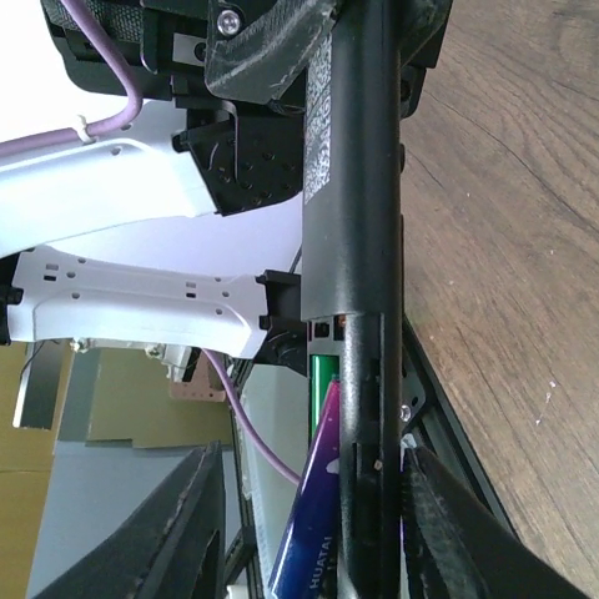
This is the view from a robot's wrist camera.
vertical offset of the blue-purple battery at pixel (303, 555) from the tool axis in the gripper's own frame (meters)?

down by 0.009

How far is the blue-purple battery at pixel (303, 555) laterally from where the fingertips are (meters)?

left by 0.005

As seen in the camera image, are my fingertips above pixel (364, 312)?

no

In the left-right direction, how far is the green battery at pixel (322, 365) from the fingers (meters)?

left by 0.002

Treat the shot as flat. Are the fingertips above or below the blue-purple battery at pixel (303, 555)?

above

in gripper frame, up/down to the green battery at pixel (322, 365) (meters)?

up by 0.014

